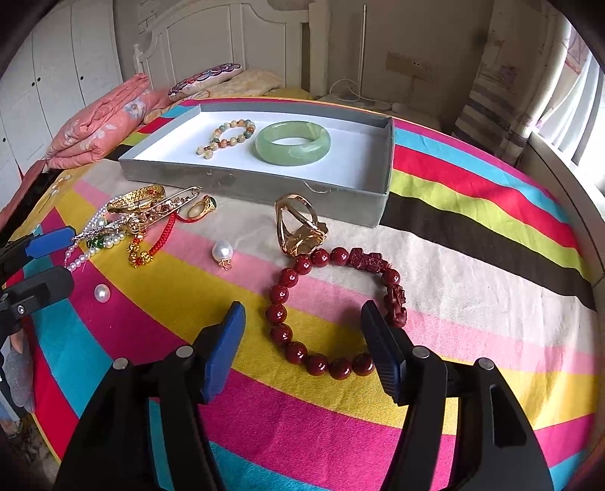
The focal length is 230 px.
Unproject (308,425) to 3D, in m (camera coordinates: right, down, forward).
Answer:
(0.002, 0.086, 0.090)

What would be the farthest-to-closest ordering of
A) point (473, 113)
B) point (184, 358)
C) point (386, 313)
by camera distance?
point (473, 113), point (386, 313), point (184, 358)

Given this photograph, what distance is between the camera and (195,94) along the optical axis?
74.7 centimetres

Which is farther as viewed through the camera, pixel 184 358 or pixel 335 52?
pixel 335 52

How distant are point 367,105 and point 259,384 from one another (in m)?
0.966

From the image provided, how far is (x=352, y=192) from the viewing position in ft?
0.477

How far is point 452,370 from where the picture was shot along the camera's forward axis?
0.066 m

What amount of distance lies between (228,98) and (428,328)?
0.518 m

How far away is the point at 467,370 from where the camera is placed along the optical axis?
2.52 inches

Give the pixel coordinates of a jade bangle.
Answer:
[293, 142]

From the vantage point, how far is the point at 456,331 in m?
0.116

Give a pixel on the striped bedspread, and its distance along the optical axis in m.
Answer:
[472, 241], 0.159 m

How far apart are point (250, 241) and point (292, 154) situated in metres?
0.095

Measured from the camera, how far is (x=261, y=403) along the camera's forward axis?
96 millimetres

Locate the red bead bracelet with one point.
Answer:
(333, 313)

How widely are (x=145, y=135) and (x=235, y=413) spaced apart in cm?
45.3

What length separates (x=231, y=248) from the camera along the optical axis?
146 mm

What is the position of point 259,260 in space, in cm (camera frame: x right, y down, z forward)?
(-2.9, 0.7, 15.0)

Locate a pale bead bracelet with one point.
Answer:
(226, 136)

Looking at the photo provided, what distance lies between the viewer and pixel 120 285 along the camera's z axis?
13.5cm

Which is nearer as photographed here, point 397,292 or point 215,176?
point 397,292
